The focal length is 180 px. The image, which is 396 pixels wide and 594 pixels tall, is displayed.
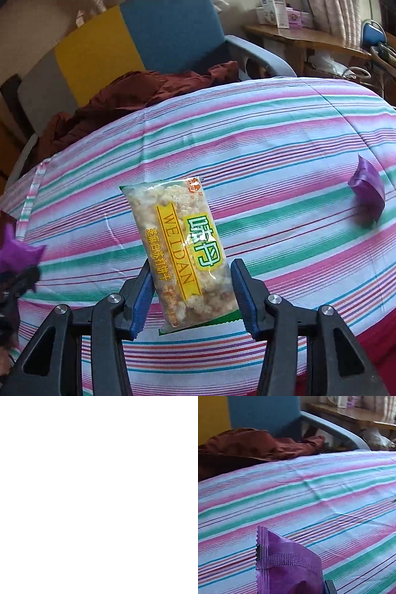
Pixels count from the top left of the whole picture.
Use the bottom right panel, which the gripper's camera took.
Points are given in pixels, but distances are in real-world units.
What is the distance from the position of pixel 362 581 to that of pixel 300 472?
25.5 cm

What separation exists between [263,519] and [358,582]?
0.164m

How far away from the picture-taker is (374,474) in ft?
1.335

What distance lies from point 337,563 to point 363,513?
0.118 meters

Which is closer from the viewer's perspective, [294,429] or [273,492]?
[273,492]

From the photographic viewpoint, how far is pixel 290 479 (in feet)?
1.167

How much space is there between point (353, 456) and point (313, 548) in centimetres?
33.4

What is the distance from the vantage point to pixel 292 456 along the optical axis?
45.4cm

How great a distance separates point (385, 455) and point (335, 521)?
0.383 m

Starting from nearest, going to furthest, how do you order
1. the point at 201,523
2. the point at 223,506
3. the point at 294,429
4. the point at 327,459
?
the point at 201,523 < the point at 223,506 < the point at 327,459 < the point at 294,429

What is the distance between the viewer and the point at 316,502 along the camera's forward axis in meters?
0.305

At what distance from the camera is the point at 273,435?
89.6 cm

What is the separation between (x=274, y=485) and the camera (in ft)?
1.114

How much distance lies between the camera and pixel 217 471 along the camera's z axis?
42.7cm

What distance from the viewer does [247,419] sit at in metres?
0.796

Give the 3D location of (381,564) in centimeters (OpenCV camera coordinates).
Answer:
(11.7, 8.9, 20.8)

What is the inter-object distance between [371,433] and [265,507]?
3.114 feet

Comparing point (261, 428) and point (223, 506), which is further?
point (261, 428)

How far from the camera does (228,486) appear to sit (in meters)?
0.334

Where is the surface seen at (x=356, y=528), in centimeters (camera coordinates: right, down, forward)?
(9.1, 5.0, 26.0)

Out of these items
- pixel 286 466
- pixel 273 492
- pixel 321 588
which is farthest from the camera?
pixel 286 466

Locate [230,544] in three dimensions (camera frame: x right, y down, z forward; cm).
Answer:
(-9.2, 6.5, 22.4)

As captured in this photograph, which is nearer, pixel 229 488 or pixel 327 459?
pixel 229 488
